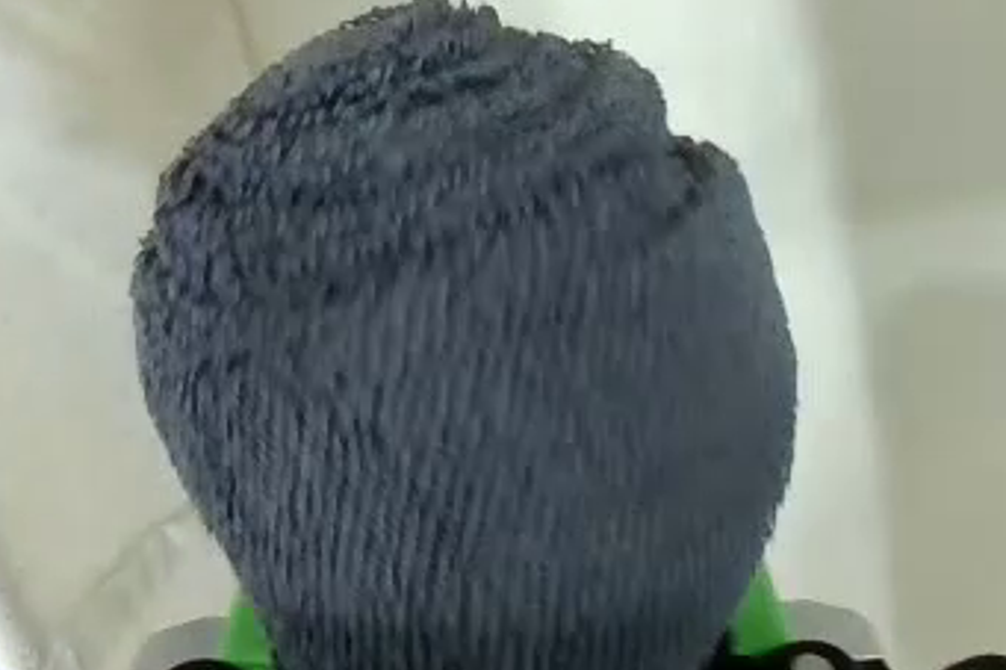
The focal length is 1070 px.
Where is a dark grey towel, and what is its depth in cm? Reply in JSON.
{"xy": [458, 382], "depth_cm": 9.8}
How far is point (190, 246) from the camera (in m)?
0.10
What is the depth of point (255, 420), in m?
0.10
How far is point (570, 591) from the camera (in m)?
0.10
